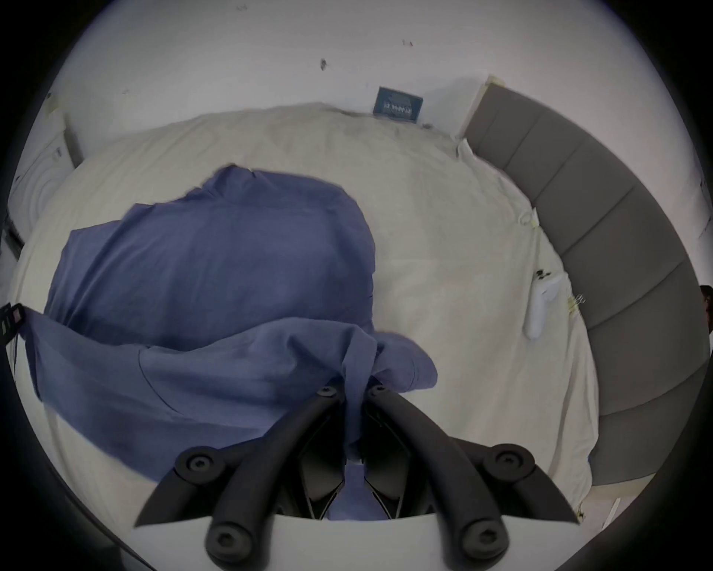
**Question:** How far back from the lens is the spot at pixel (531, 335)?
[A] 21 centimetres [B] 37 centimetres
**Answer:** [A] 21 centimetres

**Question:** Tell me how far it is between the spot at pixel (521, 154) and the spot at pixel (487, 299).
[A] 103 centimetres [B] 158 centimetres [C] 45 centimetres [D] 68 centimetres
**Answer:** [C] 45 centimetres

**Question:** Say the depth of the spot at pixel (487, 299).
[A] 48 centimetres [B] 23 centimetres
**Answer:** [B] 23 centimetres

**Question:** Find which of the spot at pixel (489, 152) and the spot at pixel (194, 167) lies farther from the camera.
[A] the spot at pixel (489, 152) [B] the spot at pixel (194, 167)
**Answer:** [A] the spot at pixel (489, 152)

